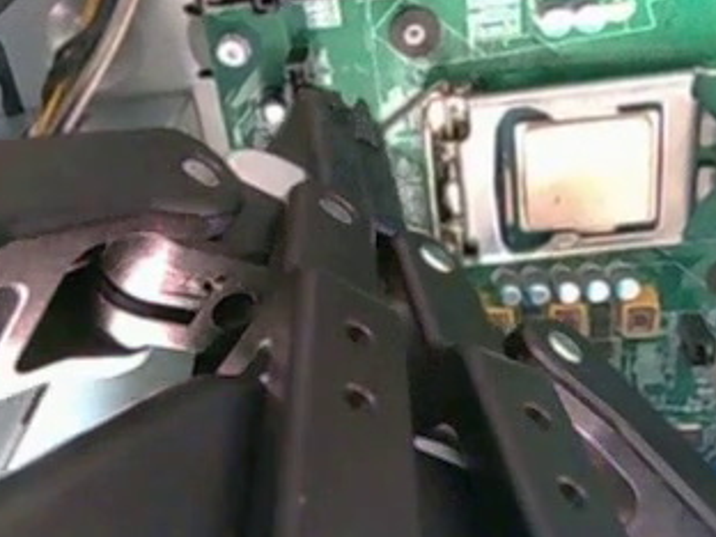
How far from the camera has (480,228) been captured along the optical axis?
0.778 ft

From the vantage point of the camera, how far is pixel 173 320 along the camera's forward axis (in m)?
0.113

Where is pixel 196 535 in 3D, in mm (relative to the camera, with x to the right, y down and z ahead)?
(-13, 21, 71)

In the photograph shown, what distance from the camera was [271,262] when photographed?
11.3 centimetres

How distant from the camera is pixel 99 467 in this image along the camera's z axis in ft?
0.236

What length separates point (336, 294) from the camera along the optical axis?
0.325 ft

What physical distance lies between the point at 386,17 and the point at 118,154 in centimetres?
12.1

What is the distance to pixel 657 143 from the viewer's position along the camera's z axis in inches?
8.72

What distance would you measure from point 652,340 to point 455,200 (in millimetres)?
72

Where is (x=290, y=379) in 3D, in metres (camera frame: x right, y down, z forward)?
(-0.006, 0.010, 0.084)

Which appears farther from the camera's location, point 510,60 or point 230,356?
point 510,60

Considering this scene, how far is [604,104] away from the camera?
216 millimetres

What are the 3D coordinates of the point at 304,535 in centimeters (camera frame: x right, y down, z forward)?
(-0.4, 1.9, 6.7)

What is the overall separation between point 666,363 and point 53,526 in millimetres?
227

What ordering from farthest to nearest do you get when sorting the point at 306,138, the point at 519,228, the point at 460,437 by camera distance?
the point at 519,228 > the point at 306,138 > the point at 460,437

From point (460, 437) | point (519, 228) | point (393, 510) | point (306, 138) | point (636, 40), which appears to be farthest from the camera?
point (519, 228)

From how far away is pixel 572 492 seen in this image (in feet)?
0.298

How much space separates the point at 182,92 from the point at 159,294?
13.4cm

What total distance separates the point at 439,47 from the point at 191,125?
67 millimetres

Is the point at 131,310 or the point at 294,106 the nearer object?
the point at 131,310

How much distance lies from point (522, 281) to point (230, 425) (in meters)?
0.172

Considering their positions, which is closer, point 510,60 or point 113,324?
point 113,324

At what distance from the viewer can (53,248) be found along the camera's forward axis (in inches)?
3.62
